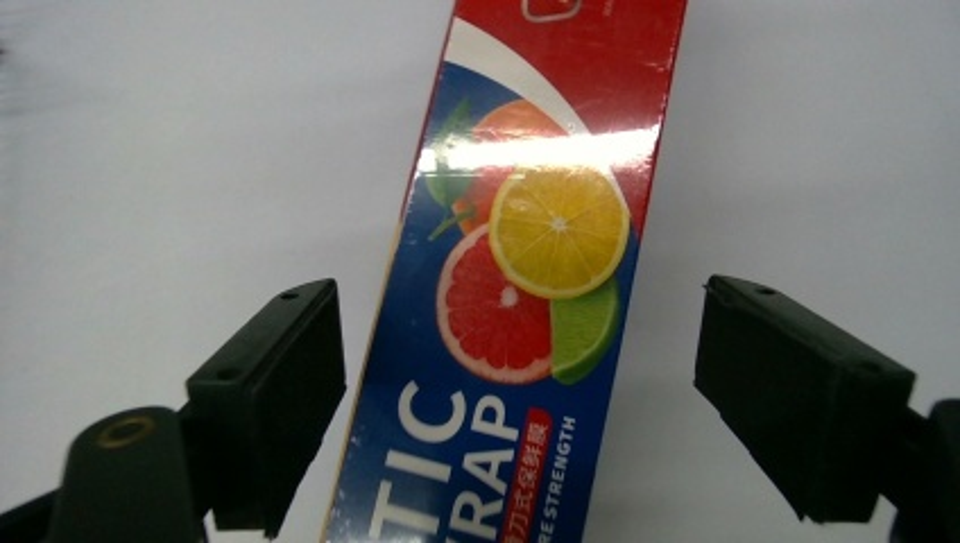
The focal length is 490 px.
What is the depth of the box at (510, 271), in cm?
10.3
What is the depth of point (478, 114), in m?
0.11
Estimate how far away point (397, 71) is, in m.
0.17
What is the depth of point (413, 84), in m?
0.17
